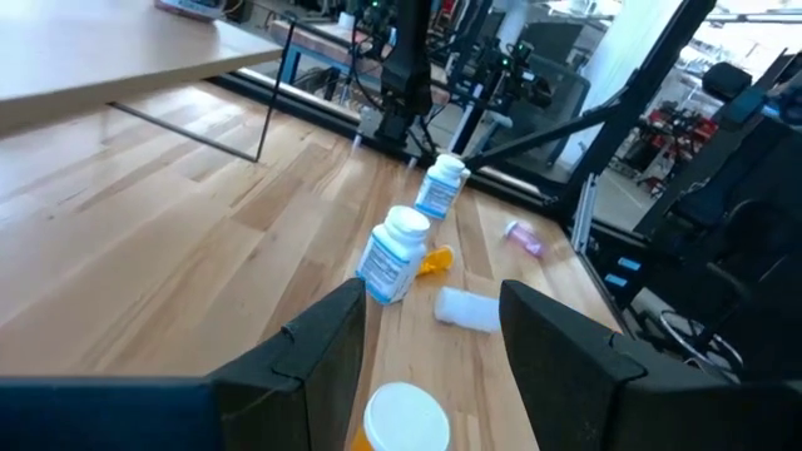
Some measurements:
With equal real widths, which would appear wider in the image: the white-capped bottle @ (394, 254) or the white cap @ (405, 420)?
the white cap

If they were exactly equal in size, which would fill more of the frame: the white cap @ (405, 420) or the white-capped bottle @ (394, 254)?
the white cap

